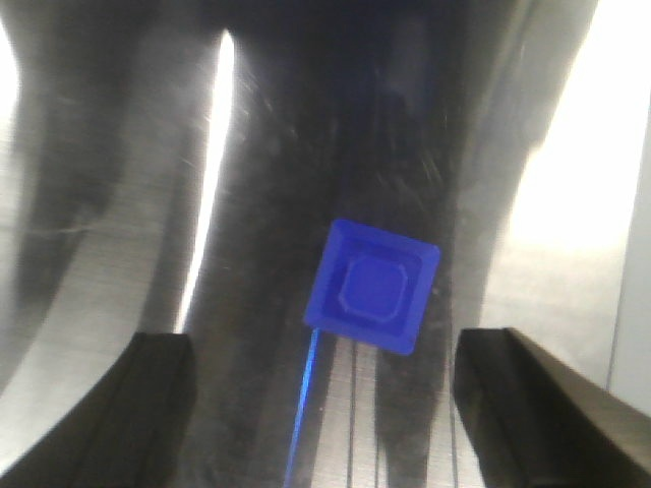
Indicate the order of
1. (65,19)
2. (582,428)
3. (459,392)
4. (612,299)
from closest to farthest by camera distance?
(582,428) → (459,392) → (612,299) → (65,19)

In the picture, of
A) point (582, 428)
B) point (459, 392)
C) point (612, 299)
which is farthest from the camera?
point (612, 299)

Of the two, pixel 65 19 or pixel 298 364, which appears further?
pixel 65 19

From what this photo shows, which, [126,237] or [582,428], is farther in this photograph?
[126,237]

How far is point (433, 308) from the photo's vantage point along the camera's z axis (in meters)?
0.265

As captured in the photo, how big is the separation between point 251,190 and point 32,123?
128mm

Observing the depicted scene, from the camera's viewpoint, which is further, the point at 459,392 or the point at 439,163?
the point at 439,163

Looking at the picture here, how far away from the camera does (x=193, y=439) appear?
264mm

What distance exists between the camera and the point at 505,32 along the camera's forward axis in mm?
278

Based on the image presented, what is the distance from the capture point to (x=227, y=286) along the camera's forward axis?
27.0cm

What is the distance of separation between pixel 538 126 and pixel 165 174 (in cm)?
20.3

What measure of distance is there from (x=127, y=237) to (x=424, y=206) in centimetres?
16.1

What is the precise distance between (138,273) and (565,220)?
0.228m

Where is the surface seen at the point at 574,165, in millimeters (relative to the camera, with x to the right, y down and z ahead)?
(132, -33, 269)

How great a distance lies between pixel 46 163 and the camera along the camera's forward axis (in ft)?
0.914

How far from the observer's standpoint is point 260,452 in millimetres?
262

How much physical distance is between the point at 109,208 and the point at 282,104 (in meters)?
0.110

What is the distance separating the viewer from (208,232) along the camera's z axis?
0.272 meters

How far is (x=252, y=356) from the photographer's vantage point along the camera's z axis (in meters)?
0.266

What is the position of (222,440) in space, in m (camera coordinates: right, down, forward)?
(-0.053, 0.111, 0.263)

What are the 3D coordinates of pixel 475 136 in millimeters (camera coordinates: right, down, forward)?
(81, -49, 271)

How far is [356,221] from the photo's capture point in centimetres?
27.0

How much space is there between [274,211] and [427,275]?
0.291 ft
